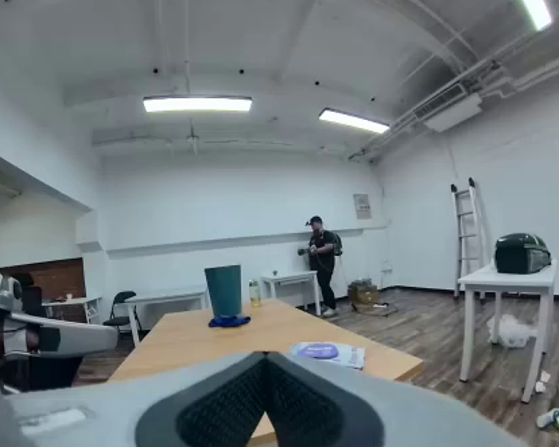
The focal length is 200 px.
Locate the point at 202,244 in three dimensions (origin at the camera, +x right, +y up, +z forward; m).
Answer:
(-1.253, -0.325, 3.162)

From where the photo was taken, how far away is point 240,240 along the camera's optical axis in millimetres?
3385

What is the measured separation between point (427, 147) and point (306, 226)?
282.5 centimetres

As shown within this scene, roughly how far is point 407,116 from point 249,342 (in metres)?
3.998

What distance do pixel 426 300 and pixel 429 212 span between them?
1.633 m

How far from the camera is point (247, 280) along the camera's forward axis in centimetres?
329.0

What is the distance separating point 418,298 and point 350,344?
3539mm

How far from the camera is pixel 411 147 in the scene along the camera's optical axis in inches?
146.28

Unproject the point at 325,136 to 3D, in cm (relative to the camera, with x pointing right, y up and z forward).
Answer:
(90.1, 172.0, 388.5)

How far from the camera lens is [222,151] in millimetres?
3521

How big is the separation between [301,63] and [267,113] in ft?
3.144

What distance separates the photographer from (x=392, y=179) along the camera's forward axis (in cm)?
423.2

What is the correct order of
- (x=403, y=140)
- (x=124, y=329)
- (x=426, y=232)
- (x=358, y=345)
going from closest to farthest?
(x=358, y=345)
(x=124, y=329)
(x=426, y=232)
(x=403, y=140)

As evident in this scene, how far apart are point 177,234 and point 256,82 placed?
251.6 centimetres

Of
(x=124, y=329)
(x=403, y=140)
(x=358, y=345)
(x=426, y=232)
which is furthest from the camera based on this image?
(x=403, y=140)

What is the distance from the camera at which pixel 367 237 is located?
4.210m

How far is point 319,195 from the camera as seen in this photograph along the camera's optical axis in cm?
400.8

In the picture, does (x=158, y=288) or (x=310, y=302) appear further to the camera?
(x=310, y=302)

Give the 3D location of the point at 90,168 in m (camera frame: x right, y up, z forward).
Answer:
(-2.862, 0.937, 2.407)

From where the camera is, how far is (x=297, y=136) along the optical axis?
373.1 centimetres

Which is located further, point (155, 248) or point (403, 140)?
point (403, 140)

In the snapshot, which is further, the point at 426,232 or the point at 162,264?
the point at 426,232

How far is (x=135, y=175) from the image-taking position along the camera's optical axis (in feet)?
9.664
